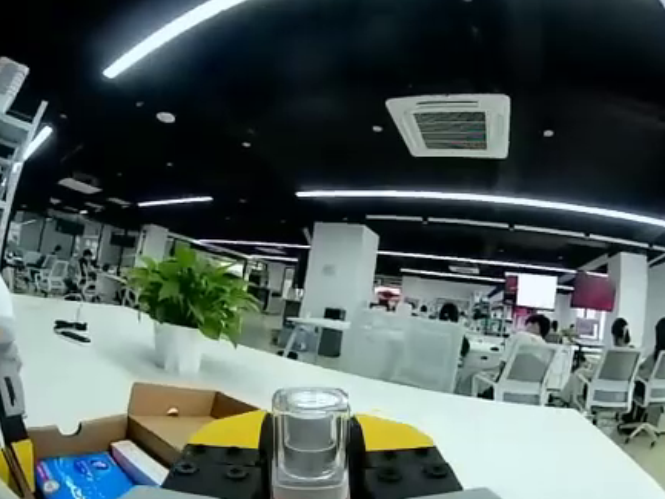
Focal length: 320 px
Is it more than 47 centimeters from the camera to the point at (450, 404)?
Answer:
Yep
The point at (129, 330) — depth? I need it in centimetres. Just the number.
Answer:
106
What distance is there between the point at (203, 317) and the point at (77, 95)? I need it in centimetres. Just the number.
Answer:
343
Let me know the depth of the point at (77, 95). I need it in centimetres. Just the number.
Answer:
238
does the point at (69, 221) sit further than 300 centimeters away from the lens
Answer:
Yep
